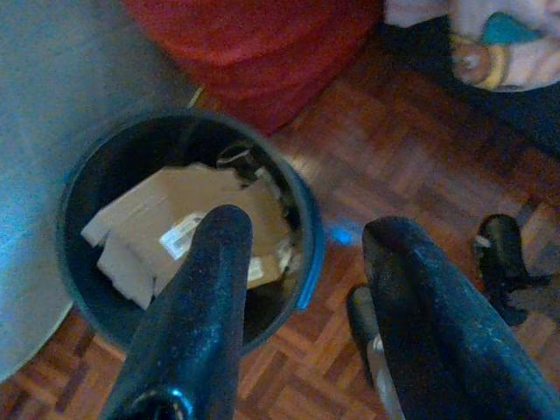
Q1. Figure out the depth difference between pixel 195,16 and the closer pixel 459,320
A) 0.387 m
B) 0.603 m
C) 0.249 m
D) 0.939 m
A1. C) 0.249 m

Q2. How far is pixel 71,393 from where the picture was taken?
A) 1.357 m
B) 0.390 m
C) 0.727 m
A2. C) 0.727 m

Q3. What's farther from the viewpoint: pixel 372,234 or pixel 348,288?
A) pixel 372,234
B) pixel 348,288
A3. B) pixel 348,288

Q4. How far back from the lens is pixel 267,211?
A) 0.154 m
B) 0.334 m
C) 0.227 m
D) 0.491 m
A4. D) 0.491 m

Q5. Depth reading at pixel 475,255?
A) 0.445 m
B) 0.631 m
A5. B) 0.631 m

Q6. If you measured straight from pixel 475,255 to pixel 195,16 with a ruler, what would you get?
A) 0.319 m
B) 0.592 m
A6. B) 0.592 m

